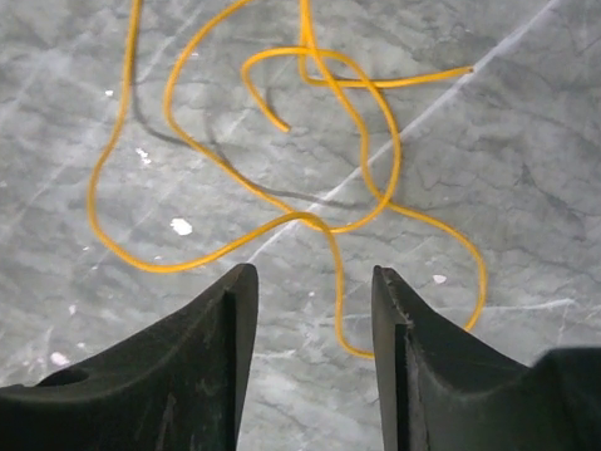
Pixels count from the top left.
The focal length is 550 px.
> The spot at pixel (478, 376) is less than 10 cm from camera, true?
Yes
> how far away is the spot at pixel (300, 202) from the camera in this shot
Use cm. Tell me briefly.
19.6 cm from the camera.
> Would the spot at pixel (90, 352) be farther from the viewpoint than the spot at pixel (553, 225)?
Yes
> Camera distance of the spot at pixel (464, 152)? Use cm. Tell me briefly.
Somewhere near 17.5 cm.
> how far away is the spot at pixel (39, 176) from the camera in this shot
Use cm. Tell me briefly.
About 21.7 cm from the camera.
